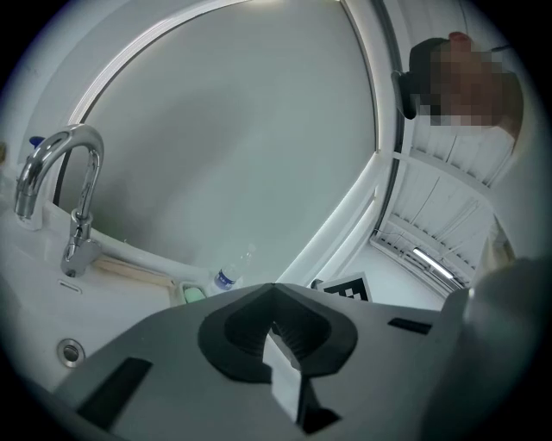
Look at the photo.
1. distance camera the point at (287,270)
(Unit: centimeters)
116.2 centimeters
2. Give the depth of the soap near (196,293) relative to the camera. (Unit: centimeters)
30.0 centimeters
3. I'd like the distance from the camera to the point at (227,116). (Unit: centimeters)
35.6 centimeters
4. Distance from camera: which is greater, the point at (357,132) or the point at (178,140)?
the point at (357,132)
